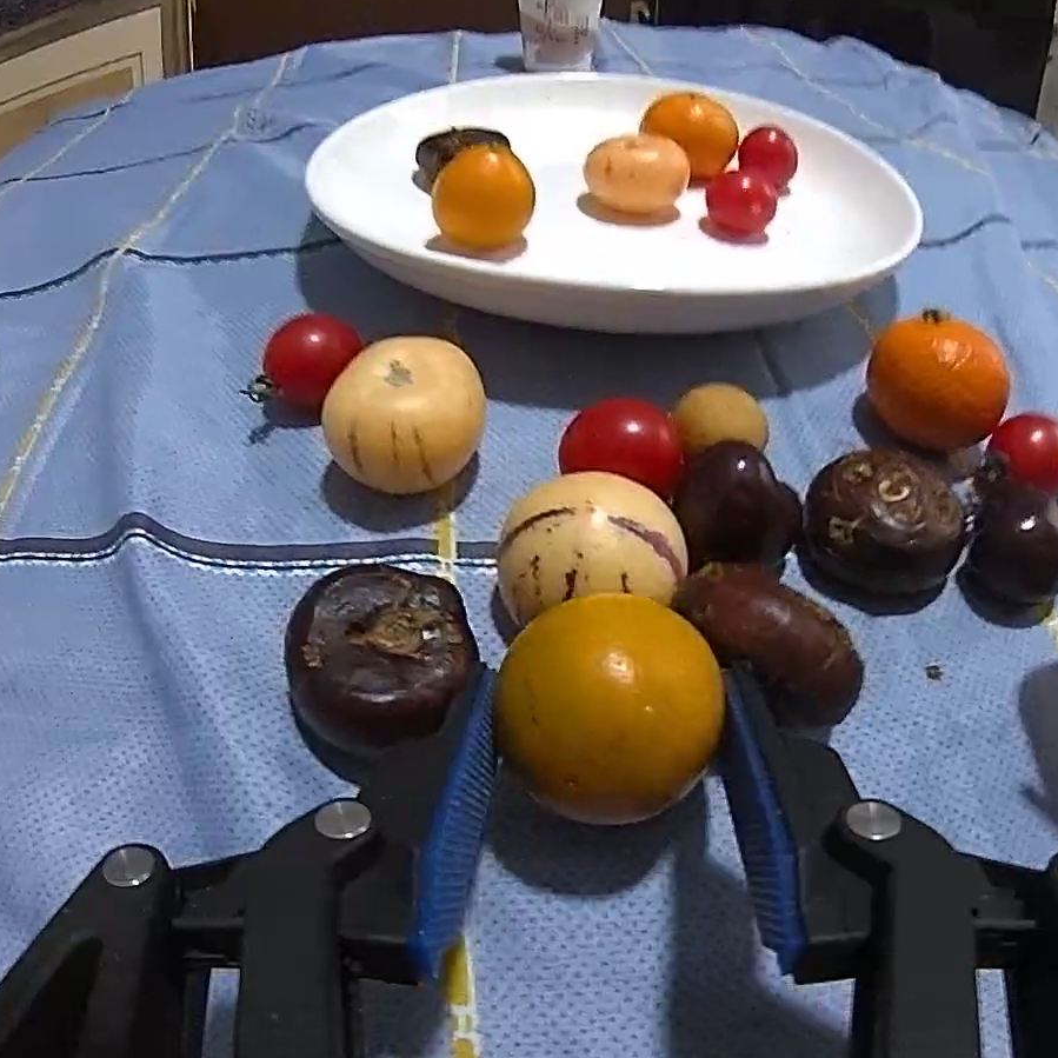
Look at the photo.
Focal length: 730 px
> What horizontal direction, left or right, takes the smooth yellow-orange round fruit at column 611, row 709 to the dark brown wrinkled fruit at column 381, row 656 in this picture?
Left
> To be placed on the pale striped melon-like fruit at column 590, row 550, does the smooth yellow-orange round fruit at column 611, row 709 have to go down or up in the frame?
Up
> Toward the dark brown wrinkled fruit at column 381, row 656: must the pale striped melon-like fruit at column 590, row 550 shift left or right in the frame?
Left
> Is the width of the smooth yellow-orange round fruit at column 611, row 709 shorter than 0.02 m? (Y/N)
N
